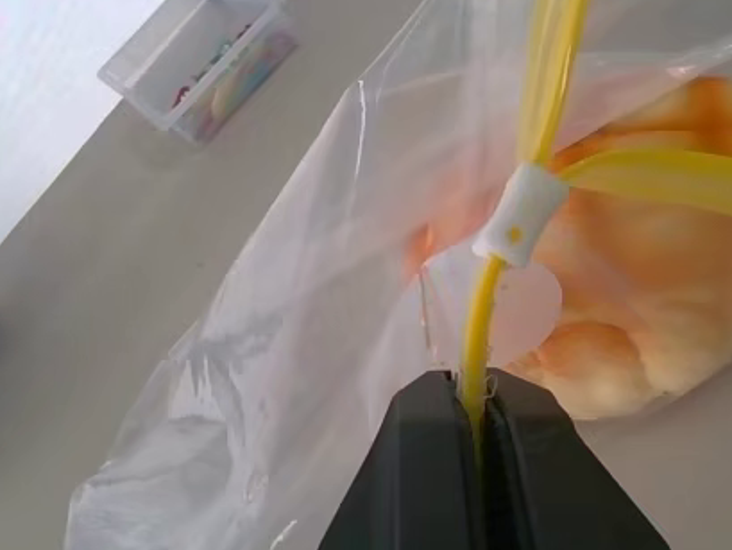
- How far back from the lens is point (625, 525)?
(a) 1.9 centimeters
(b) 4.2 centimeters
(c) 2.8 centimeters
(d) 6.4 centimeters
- (d)
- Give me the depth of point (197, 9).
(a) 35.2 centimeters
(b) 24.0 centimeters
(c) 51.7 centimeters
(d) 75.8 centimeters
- (c)
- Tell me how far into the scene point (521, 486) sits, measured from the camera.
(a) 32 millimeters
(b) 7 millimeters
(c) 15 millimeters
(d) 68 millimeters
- (d)
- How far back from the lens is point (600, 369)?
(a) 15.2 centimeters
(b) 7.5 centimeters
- (a)
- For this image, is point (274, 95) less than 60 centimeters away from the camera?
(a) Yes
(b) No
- (a)
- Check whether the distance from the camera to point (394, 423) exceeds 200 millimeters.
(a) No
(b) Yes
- (a)
